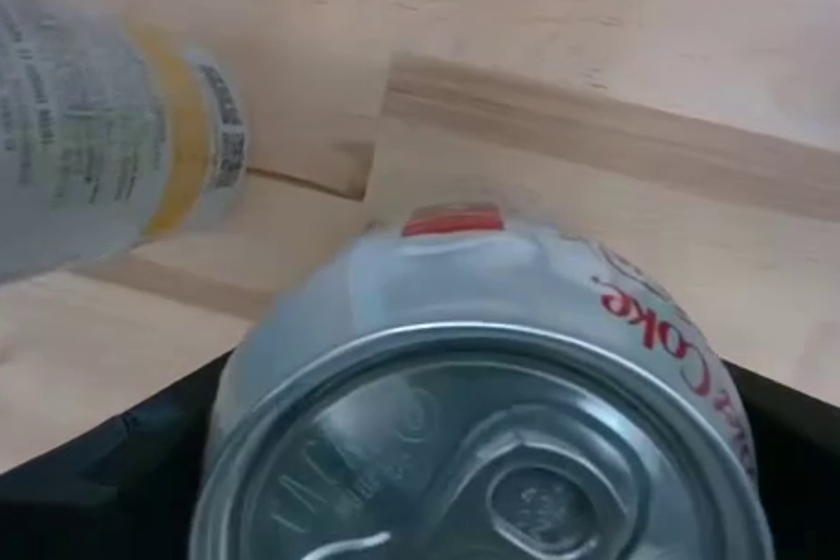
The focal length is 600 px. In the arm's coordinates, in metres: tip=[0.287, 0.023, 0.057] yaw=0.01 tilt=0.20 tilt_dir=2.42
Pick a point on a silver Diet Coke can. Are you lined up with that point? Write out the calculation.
Silver Diet Coke can: at (479, 448)
Going straight down, the gripper lands at: (478, 368)
Error right in the picture ≈ 0.002 m
Error up in the picture ≈ 0.007 m (measured parallel to the ground, though from here the point appears below the landing spot)
Picture right, in the arm's axes = (cos(yaw), sin(yaw)) = (cos(0.01), sin(0.01)) = (1.000, 0.010)
Picture up, in the arm's axes = (-sin(yaw), cos(yaw)) = (-0.010, 1.000)
Move = error right × picture right + error up × picture up = 0.002 × (1.000, 0.010) + 0.007 × (-0.010, 1.000) = (0.002, 0.007) m
Goal = tip + move = (0.287, 0.023) + (0.002, 0.007) = (0.289, 0.030) m
Distance to move = √(0.002² + 0.007²) = 0.007 m
Lined up (within 0.02 m)? 0.007 < 0.02, so yes
